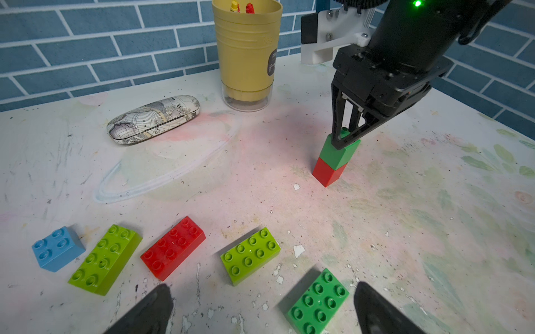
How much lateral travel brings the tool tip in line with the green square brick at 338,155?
10.3 cm right
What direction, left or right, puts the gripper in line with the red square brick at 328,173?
right
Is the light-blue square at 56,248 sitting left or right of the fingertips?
left
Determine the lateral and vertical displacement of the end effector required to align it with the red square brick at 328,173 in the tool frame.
10.0 cm right and 3.2 cm down
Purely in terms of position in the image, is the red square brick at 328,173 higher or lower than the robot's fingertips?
higher
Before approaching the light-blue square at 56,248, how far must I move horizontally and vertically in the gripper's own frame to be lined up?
22.9 cm left and 7.0 cm down
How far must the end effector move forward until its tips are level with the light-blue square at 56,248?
9.0 cm
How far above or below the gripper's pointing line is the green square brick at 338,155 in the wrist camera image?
0.1 cm up
